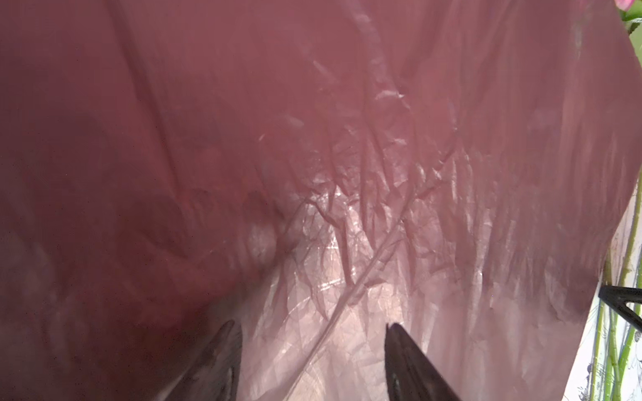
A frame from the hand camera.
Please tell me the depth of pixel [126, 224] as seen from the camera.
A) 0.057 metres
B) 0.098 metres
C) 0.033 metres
B)

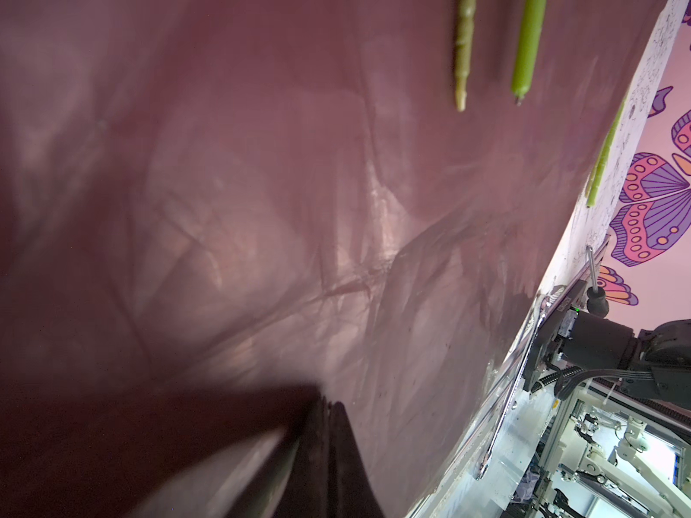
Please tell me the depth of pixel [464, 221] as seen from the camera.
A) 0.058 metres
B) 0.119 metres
B)

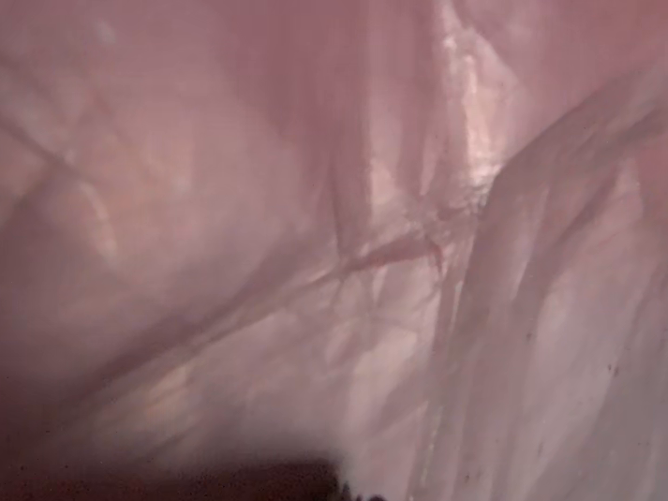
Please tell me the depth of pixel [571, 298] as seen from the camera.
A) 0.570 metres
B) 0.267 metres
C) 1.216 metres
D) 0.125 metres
D)

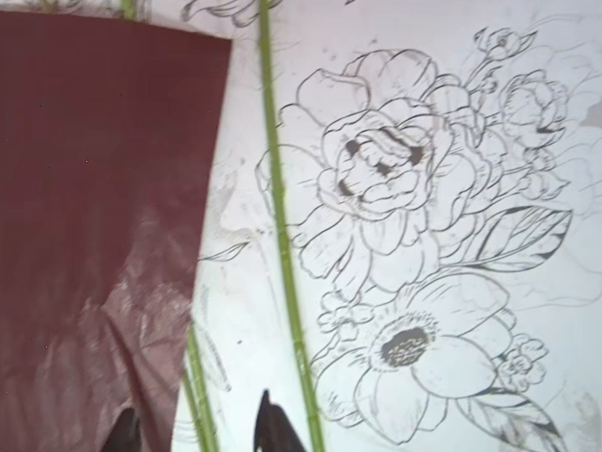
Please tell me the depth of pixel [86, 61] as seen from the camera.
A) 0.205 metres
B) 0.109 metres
A)

